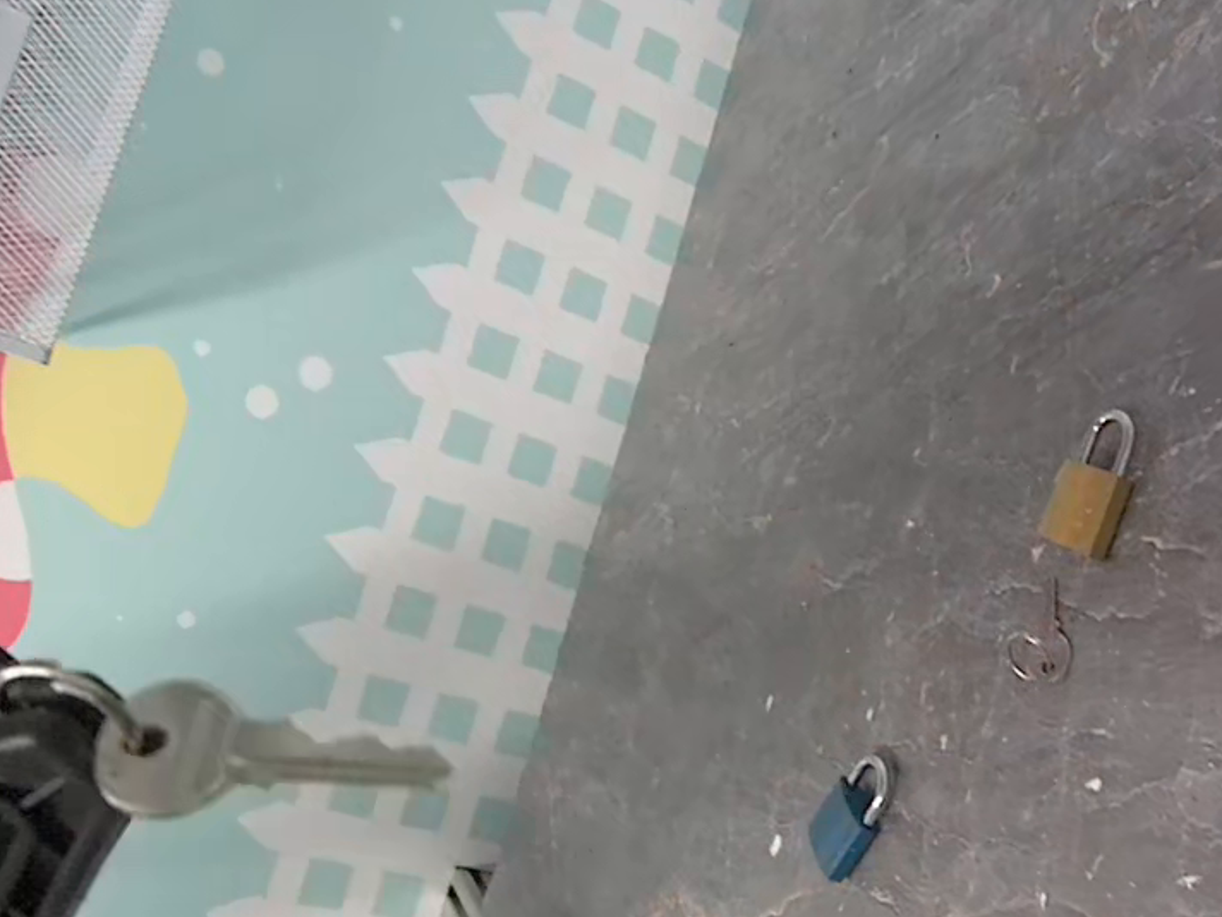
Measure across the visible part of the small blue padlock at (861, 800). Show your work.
Physical span ≈ 4.2 cm
Edge pixels: (819, 865), (888, 761)
Span in pixels = √((888 − 819)² + (865 − 761)²) = 125 px
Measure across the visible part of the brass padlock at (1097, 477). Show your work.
Physical span ≈ 4.6 cm
Edge pixels: (1072, 550), (1120, 411)
Span in pixels = √((1120 − 1072)² + (550 − 411)²) = 147 px
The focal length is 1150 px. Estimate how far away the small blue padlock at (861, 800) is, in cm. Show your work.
Distance from the camera = focal length × physical span ÷ span in pixels = 1150 × 4.2 ÷ 125 = 38.6 cm
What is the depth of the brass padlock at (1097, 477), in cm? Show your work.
Distance from the camera = focal length × physical span ÷ span in pixels = 1150 × 4.6 ÷ 147 = 36.0 cm
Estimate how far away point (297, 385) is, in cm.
77.1
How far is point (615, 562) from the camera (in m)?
0.724
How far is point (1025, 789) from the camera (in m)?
0.348
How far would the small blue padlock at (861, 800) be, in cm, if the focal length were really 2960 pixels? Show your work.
Distance from the camera = focal length × physical span ÷ span in pixels = 2960 × 4.2 ÷ 125 = 99.5 cm
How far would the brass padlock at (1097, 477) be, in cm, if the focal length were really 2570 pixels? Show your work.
Distance from the camera = focal length × physical span ÷ span in pixels = 2570 × 4.6 ÷ 147 = 80.4 cm
